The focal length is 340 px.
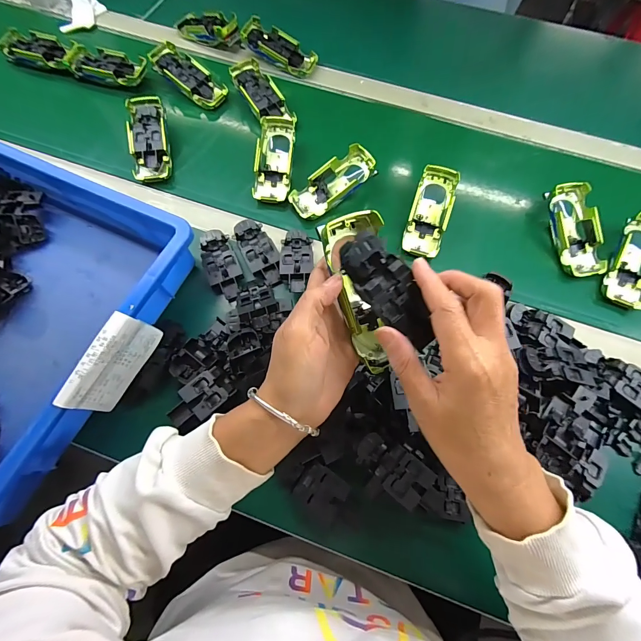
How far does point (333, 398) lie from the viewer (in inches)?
10.92

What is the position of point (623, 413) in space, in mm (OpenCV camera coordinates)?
(353, 107, 378)

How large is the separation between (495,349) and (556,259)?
35.6 cm

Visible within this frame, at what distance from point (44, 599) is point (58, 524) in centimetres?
5.4

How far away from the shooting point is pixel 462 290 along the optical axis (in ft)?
0.756

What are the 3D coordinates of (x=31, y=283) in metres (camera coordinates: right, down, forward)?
(-0.358, -0.048, 0.434)

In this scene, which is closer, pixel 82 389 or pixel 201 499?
pixel 201 499

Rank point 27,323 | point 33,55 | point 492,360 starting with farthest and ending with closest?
point 33,55 → point 27,323 → point 492,360

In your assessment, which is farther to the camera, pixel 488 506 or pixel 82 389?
pixel 82 389

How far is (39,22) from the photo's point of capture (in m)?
0.779

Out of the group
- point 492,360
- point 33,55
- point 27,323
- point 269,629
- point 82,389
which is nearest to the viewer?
point 492,360

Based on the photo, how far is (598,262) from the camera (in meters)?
0.447

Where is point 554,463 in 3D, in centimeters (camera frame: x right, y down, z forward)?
(24.5, 14.8, 34.4)

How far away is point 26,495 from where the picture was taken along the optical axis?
361 millimetres

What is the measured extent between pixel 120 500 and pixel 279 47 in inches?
27.10

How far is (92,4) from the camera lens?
0.653 m

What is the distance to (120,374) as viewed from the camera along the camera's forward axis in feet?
1.237

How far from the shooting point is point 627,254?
1.488 feet

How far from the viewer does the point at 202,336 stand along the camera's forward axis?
1.381ft

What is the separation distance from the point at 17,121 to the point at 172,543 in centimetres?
71.9

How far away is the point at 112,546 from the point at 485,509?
0.845 feet

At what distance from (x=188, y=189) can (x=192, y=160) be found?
2.12 inches

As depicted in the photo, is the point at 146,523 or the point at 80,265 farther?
the point at 80,265
